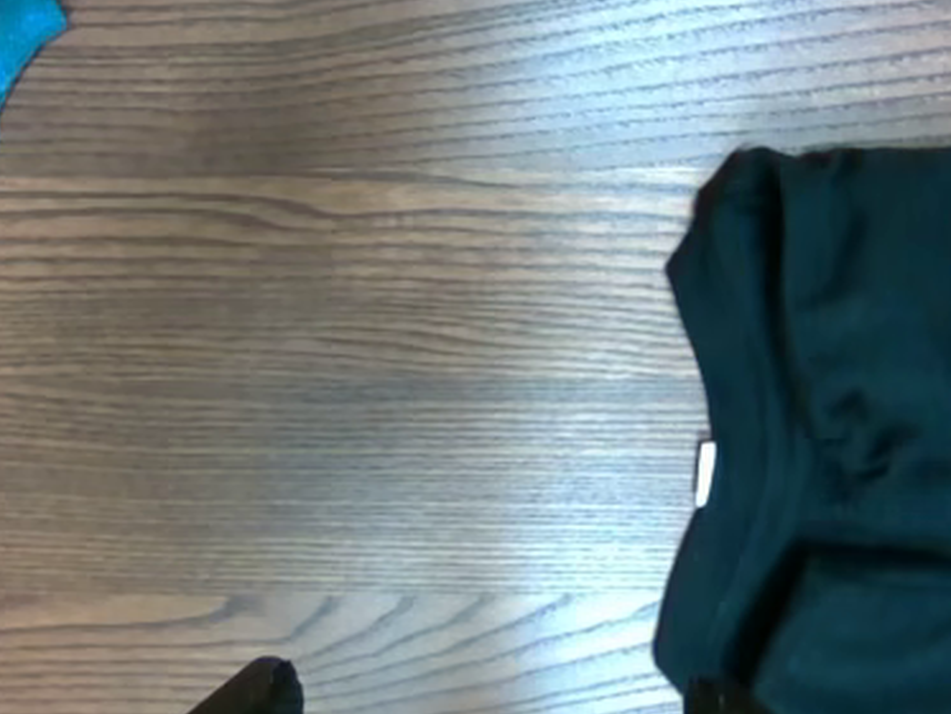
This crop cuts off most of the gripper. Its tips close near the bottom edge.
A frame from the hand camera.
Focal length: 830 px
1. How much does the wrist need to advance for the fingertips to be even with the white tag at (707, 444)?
20.1 cm
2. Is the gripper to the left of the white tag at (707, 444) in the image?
yes
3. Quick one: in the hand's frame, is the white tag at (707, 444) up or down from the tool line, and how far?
down 7.5 cm
